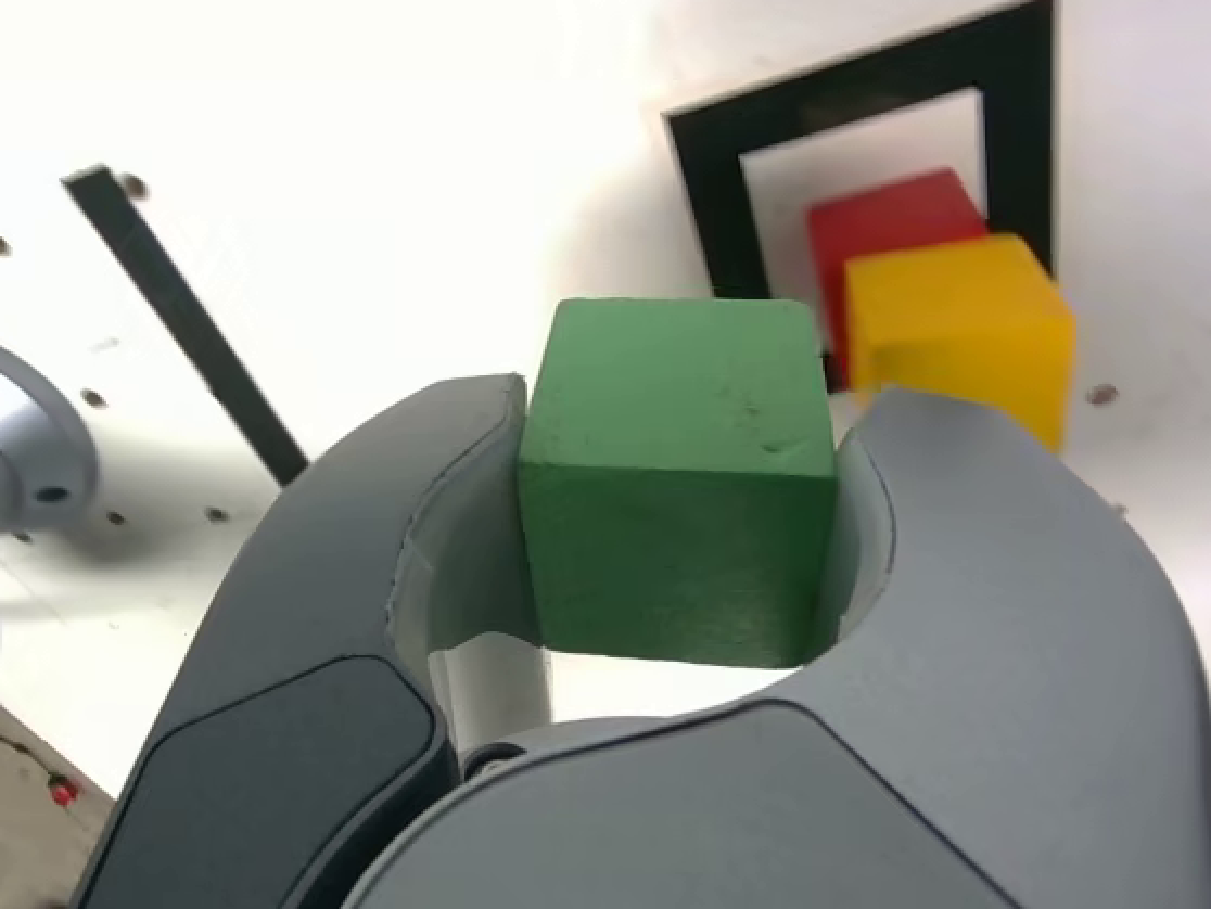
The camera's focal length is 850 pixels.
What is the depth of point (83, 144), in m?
0.266
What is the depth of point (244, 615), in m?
0.081
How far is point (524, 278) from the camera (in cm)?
27.4
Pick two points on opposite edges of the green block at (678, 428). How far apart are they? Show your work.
Physical size ≈ 5.2 cm
Endpoints: (678, 300), (678, 660)
Size in pixels = 660 − 300 = 360 px
